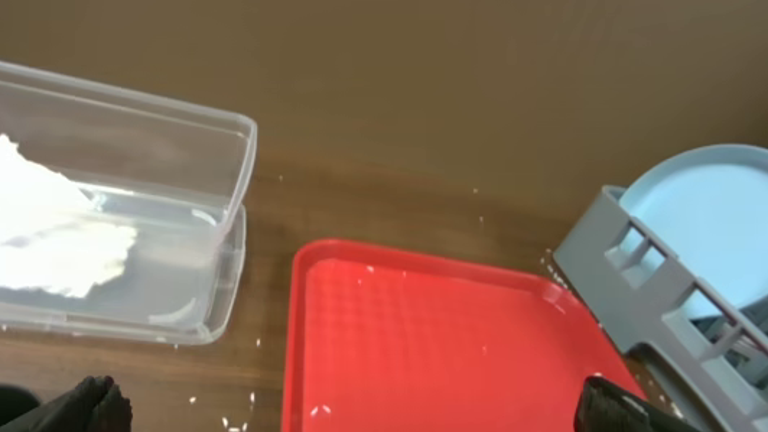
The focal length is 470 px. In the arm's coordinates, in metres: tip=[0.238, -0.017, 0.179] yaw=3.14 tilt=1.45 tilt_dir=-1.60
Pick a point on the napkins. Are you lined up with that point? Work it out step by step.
Napkins: pixel (28, 227)
Where the gripper would land if lowered straight down: below the picture
Error right in the picture ≈ -0.203 m
Error up in the picture ≈ 0.224 m
Picture right, in the arm's axes = (cos(yaw), sin(yaw)) = (cos(3.14), sin(3.14)) = (-1.000, 0.002)
Picture up, in the arm's axes = (-sin(yaw), cos(yaw)) = (-0.002, -1.000)
Move = error right · picture right + error up · picture up = -0.203 · (-1.000, 0.002) + 0.224 · (-0.002, -1.000) = (0.203, -0.224) m
Goal = tip + move = (0.238, -0.017) + (0.203, -0.224) = (0.441, -0.241) m
Distance to move = √(0.203² + (-0.224)²) = 0.302 m
Lined up (within 0.02 m)? 0.302 ≥ 0.02, so no
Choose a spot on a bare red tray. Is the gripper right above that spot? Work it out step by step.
Bare red tray: pixel (439, 364)
Where the gripper would land if lowered straight down: below the picture
Error right in the picture ≈ 0.123 m
Error up in the picture ≈ 0.197 m
Picture right, in the arm's axes = (cos(yaw), sin(yaw)) = (cos(3.14), sin(3.14)) = (-1.000, 0.002)
Picture up, in the arm's axes = (-sin(yaw), cos(yaw)) = (-0.002, -1.000)
Move = error right · picture right + error up · picture up = 0.123 · (-1.000, 0.002) + 0.197 · (-0.002, -1.000) = (-0.123, -0.197) m
Goal = tip + move = (0.238, -0.017) + (-0.123, -0.197) = (0.115, -0.214) m
Distance to move = √((-0.123)² + (-0.197)²) = 0.232 m
Lined up (within 0.02 m)? 0.232 ≥ 0.02, so no
